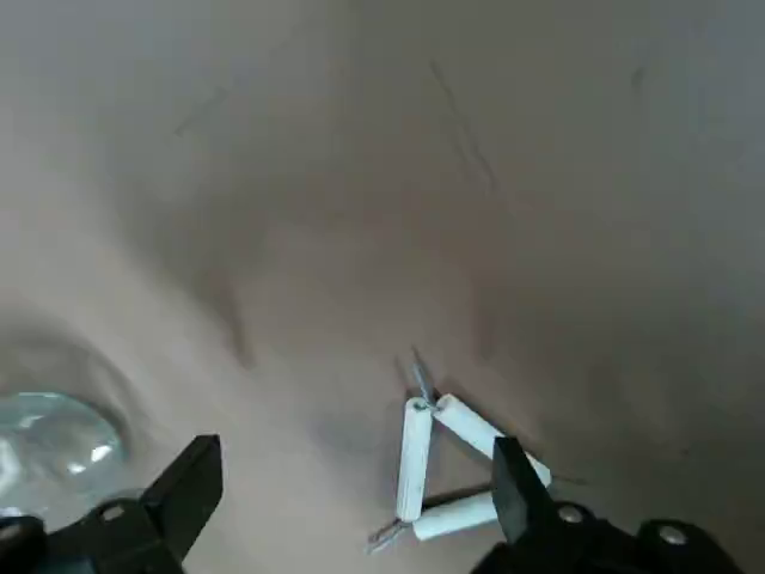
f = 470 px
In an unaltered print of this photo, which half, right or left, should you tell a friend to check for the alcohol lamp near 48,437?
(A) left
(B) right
(A)
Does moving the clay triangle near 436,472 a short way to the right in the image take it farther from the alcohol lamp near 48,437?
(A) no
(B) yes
(B)
